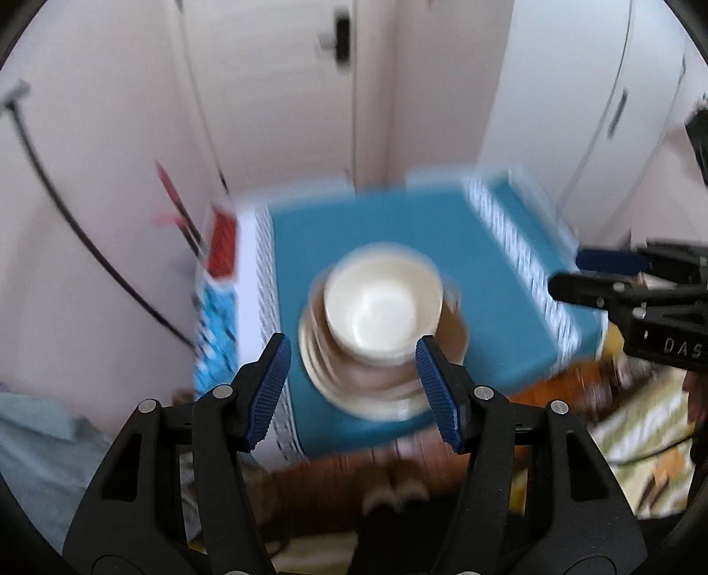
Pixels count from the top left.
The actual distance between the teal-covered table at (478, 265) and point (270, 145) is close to 1233 mm.
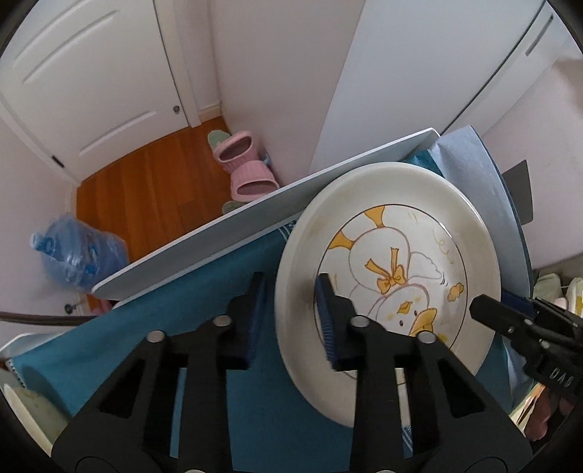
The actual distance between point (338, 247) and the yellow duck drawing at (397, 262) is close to 47 mm.
